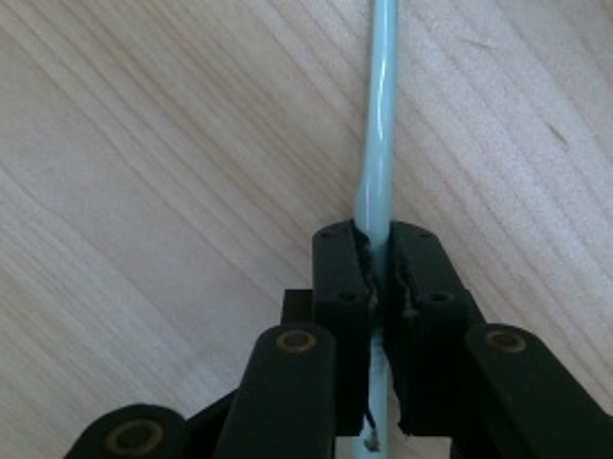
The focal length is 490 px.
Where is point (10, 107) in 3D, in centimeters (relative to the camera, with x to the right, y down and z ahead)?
(-6.3, -2.6, 10.7)

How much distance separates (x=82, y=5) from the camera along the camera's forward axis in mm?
102

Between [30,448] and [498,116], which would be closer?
[498,116]

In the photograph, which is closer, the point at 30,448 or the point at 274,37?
the point at 274,37

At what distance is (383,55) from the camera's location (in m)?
0.10

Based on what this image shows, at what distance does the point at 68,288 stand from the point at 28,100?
1.63 inches

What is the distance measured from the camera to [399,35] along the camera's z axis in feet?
0.32

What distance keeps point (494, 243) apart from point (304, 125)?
0.05 metres

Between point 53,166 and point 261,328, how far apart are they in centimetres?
5.7

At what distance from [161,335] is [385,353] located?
53mm

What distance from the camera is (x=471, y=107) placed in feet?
0.33

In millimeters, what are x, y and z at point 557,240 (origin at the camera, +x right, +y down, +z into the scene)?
(54, 2, 103)

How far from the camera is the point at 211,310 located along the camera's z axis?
0.11 meters

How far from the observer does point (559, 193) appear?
4.00 inches

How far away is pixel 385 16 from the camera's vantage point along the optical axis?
0.10m

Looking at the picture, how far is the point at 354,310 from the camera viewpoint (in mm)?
72

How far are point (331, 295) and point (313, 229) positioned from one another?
3.5 cm

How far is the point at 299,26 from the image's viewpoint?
100mm

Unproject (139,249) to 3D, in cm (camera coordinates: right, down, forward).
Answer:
(-3.7, 0.5, 11.1)
